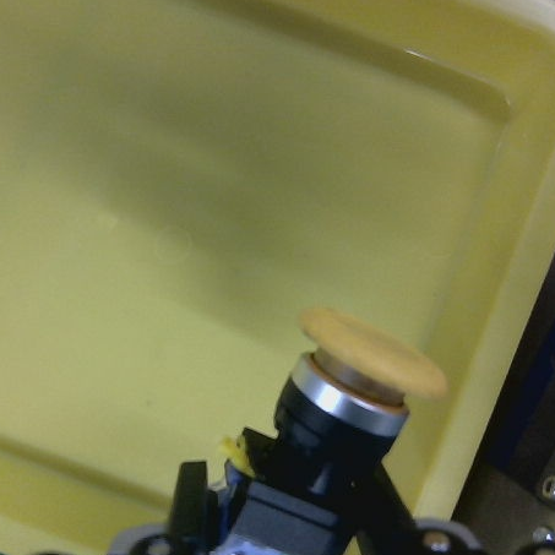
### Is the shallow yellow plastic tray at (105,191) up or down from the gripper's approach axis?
up

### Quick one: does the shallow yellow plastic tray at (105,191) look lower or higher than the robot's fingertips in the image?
higher

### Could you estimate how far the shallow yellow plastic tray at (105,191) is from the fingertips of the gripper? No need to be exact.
~14 cm

